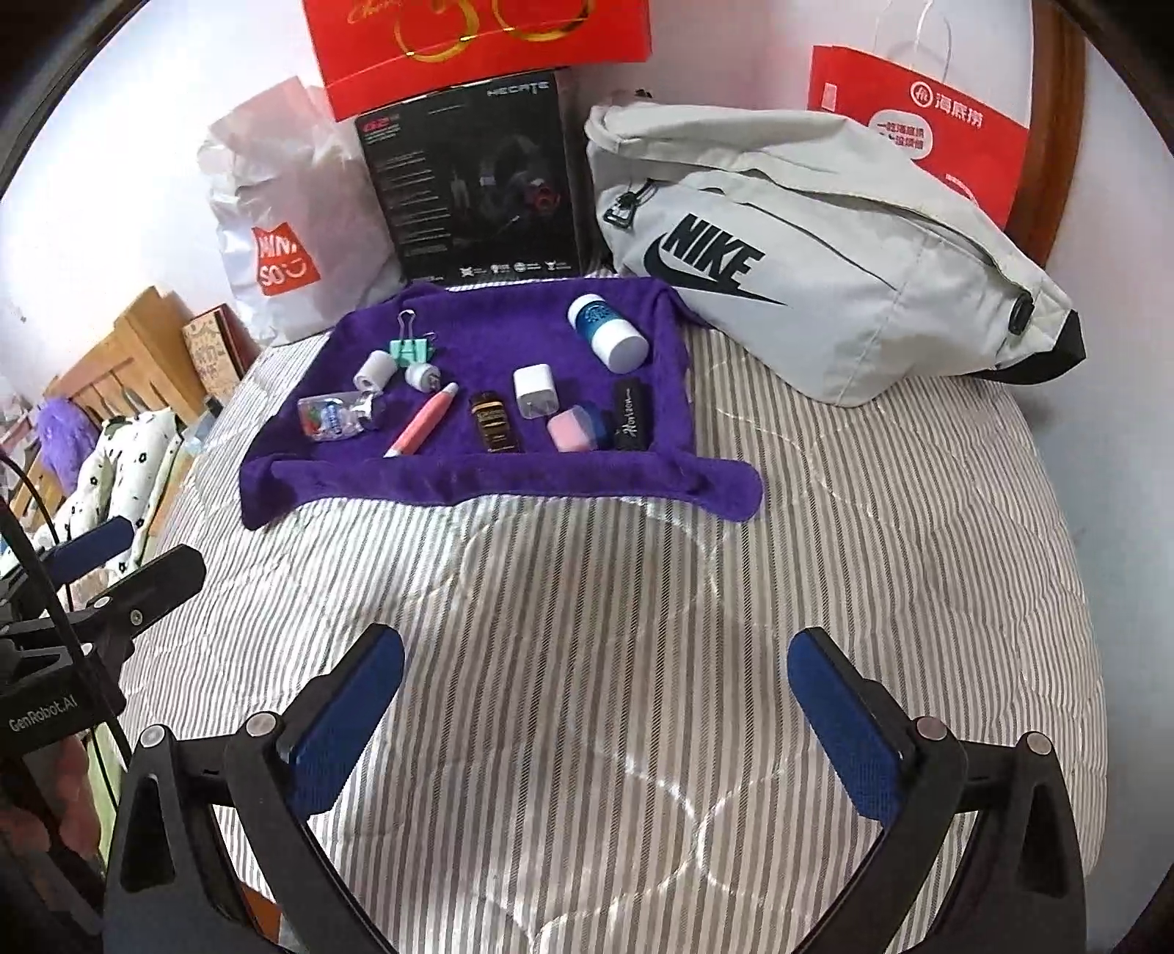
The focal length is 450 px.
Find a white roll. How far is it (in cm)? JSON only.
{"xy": [381, 365], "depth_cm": 35.5}
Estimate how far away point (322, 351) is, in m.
0.373
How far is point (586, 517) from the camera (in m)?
0.284
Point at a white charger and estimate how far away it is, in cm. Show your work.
Position in the image: (536, 392)
Opposite edges: (530, 365), (541, 416)
Span in the image = sqrt((541 - 530)**2 + (416 - 365)**2) = 52 px
Actual span ~ 3.9 cm
Depth = focal length * actual span / span in the image = 450 * 3.9 / 52 = 33.8 cm
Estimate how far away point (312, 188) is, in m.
0.300
